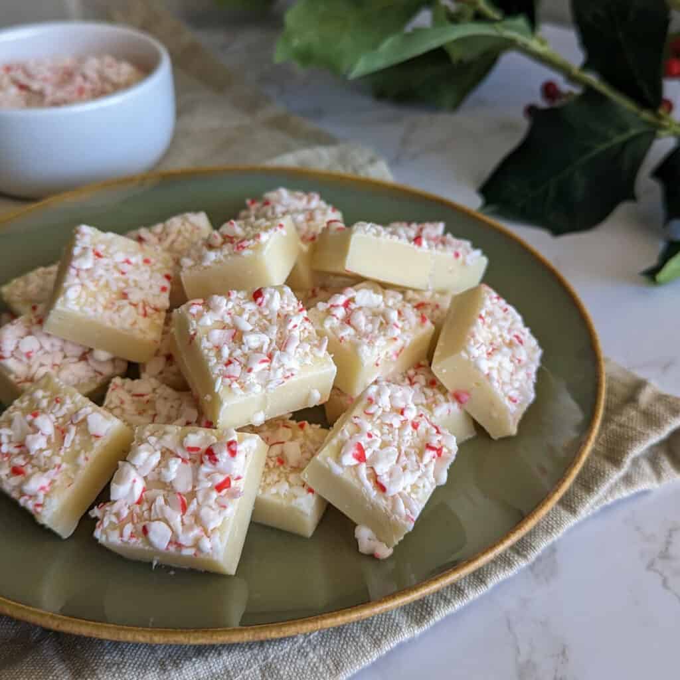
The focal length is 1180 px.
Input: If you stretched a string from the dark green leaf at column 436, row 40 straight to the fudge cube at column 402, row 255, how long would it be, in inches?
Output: 3.0 in
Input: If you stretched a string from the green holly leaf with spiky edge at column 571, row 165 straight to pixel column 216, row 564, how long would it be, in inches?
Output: 6.8 in
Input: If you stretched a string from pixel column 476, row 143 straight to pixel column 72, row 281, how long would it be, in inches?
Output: 6.9 in
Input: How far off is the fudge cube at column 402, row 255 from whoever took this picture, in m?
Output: 0.286 m
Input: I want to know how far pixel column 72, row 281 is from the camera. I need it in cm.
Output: 27.7 cm
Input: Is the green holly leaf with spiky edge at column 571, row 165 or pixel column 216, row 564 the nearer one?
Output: Pixel column 216, row 564
